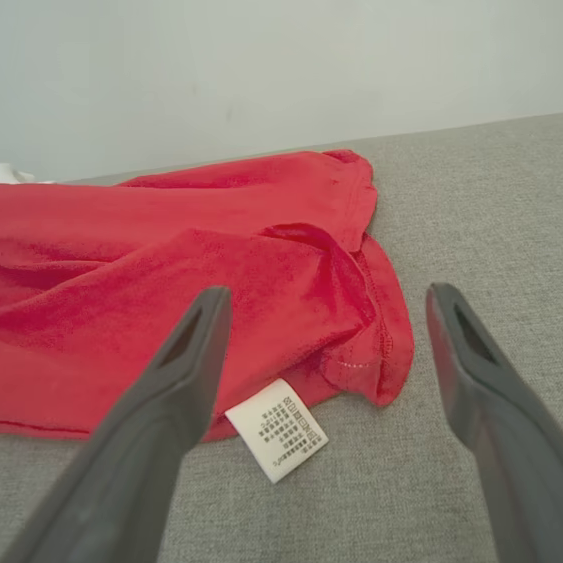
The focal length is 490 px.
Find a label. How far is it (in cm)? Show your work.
Position in the image: (280, 432)
Opposite edges: (255, 395), (301, 463)
Apparent size = sqrt((301 - 255)^2 + (463 - 395)^2) = 82 px
Actual size ≈ 3.2 cm
Depth = focal length * actual size / apparent size = 490 * 3.2 / 82 = 19.1 cm
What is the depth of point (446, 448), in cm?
18.2
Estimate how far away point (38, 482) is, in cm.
19.0
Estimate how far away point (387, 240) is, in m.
0.287
